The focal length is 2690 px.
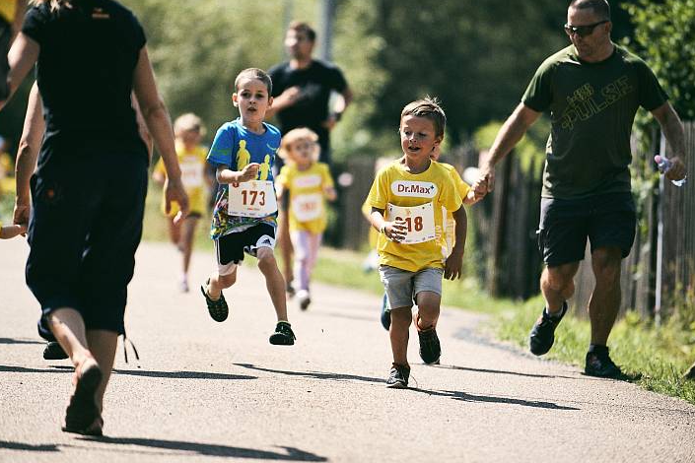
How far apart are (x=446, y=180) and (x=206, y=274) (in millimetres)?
18117

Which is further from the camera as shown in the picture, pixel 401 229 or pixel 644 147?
pixel 644 147

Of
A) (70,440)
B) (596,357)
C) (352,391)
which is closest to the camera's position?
(70,440)

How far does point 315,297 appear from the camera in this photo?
26908 millimetres

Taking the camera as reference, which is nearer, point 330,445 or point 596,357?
point 330,445

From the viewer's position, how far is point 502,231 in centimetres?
3015

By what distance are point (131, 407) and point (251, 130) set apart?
4765 millimetres

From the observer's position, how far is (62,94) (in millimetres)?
10853

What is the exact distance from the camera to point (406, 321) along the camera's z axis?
14.7 m

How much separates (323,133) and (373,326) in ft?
14.8

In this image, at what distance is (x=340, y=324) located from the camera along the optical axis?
69.6ft

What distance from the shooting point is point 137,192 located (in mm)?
11043

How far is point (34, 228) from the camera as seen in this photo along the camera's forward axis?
428 inches

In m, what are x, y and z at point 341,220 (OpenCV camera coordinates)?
(-0.12, -0.24, 56.03)

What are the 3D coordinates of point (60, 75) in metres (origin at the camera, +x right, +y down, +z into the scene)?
(-1.16, -0.63, 10.86)

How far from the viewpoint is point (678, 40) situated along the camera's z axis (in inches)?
900

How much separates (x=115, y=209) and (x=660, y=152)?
11.1 meters

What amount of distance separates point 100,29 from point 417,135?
13.8 feet

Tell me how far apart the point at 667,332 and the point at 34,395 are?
930cm

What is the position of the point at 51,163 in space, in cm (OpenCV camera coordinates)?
(-119, -28, 1081)

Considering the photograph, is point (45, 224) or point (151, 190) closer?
point (45, 224)

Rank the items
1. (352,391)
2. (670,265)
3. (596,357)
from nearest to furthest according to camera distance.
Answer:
1. (352,391)
2. (596,357)
3. (670,265)

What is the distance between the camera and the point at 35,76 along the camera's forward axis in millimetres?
11180
